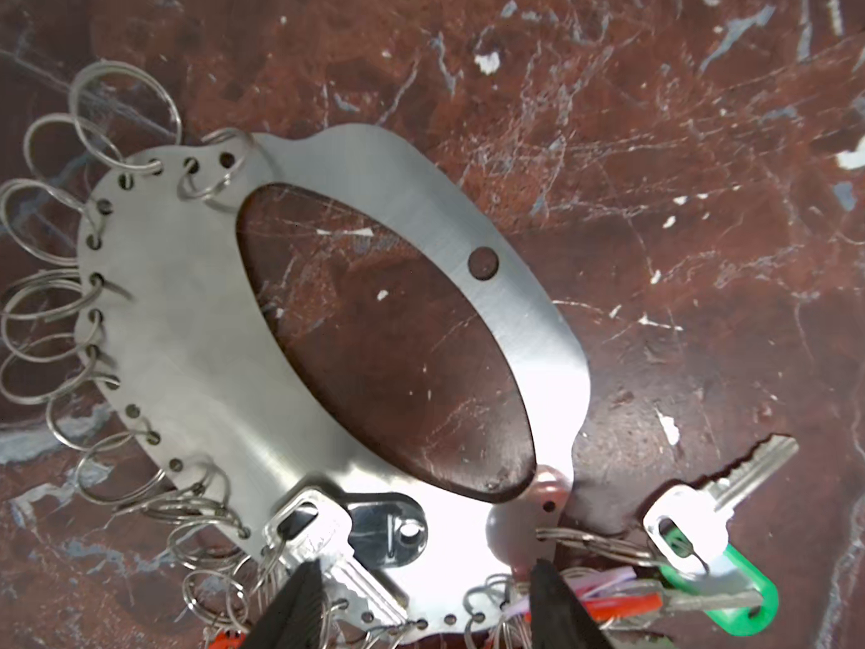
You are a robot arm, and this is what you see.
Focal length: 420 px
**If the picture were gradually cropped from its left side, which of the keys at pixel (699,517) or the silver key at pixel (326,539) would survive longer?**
The keys.

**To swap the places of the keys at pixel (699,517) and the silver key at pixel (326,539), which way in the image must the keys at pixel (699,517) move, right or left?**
Left.

